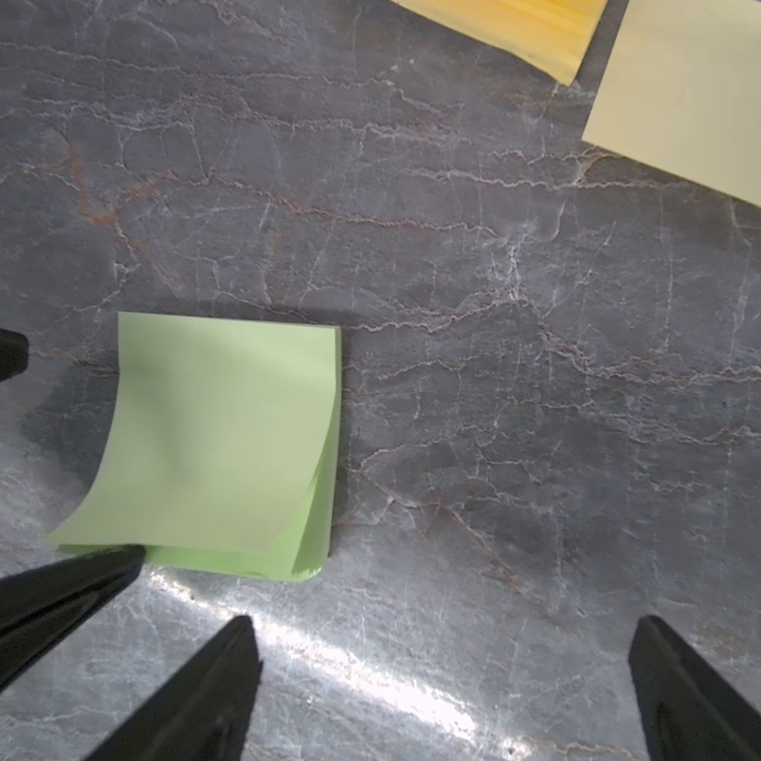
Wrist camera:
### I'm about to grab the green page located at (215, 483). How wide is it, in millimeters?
83

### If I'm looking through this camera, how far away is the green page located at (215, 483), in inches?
6

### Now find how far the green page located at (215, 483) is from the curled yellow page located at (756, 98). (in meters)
0.23

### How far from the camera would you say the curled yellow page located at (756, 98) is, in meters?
0.16

